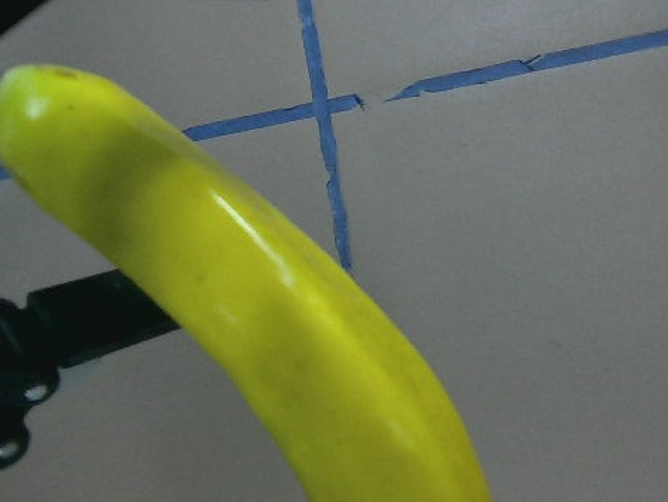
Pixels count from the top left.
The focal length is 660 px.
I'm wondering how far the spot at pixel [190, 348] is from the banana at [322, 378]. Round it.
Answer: approximately 11 in
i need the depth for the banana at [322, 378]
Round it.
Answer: approximately 5 in
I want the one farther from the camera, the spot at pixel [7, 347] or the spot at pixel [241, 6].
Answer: the spot at pixel [241, 6]
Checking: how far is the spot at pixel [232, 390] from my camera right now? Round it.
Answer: approximately 15 in
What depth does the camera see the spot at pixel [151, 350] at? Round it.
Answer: approximately 15 in
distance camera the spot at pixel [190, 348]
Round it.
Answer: approximately 15 in
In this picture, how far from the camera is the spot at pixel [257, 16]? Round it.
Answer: approximately 17 in
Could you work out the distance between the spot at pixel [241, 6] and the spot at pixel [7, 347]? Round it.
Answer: approximately 14 in
